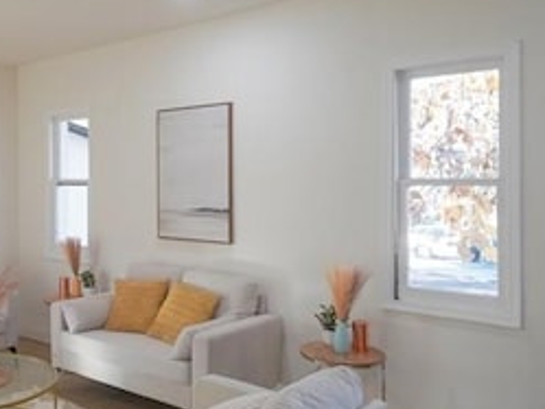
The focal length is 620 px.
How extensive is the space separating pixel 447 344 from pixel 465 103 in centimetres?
127

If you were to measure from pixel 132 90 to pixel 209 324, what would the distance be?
2035mm

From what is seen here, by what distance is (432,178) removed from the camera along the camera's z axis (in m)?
3.74

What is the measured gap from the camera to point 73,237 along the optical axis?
5190mm

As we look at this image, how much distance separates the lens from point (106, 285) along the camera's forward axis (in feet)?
16.4

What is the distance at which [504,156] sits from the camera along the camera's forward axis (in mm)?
3484

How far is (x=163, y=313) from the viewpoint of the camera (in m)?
4.06

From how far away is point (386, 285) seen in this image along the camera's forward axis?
3.77m

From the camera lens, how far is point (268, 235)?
4.17 m

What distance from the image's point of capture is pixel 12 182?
5559 millimetres

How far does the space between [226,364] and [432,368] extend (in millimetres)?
1073

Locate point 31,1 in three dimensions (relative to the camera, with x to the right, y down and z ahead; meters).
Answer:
(-1.47, -1.26, 3.59)

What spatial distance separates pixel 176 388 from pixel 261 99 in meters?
1.89

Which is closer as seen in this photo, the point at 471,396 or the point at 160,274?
the point at 471,396

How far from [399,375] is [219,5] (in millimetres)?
2448

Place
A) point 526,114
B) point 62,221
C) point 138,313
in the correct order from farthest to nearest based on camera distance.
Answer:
point 62,221, point 138,313, point 526,114

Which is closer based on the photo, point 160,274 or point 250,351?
point 250,351

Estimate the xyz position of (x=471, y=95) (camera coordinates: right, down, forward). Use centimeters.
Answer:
(98, -58, 363)

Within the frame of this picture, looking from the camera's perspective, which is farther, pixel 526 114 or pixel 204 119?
pixel 204 119

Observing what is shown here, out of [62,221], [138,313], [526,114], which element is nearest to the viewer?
[526,114]

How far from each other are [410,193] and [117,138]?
90.5 inches

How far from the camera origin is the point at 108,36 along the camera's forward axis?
4.61 metres

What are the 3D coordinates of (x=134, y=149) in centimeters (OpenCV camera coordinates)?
(-108, -43, 479)
